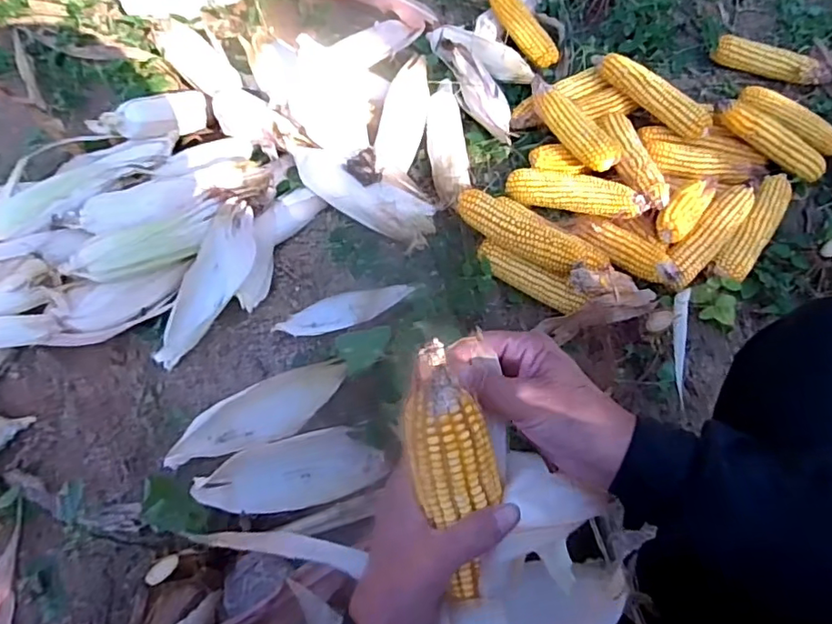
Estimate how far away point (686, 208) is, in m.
0.765
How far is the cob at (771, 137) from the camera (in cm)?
86.1
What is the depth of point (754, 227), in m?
0.789
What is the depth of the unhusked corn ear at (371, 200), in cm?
79.9
